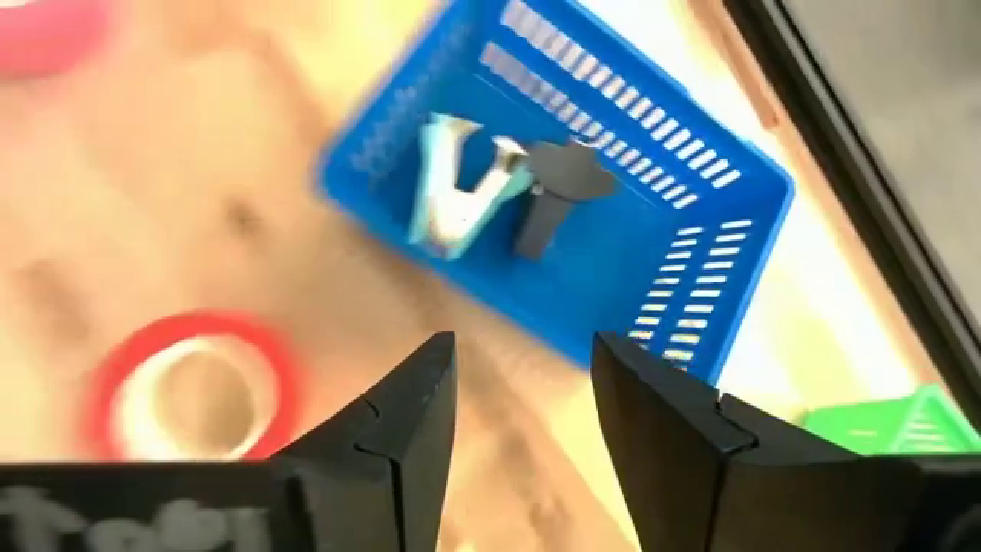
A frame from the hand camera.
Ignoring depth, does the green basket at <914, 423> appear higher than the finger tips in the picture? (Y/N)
N.
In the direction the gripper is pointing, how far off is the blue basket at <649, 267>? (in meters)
Roughly 0.128 m ahead of the tips.
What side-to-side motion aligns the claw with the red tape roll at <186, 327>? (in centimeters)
10.7 cm to the left to line up with the red tape roll at <186, 327>.
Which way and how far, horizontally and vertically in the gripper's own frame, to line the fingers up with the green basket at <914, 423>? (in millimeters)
The in-plane displacement from the gripper axis to the green basket at <914, 423> amounts to 179 mm to the right and 84 mm down.
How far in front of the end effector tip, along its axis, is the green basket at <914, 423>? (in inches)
3.4 in from the fingertips.
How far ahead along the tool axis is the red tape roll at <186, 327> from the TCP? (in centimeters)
I'd say 4.7 cm.
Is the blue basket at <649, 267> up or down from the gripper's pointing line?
In the gripper's frame, pointing straight at the blue basket at <649, 267> requires the gripper to move down.
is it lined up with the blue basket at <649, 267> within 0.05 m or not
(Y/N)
N
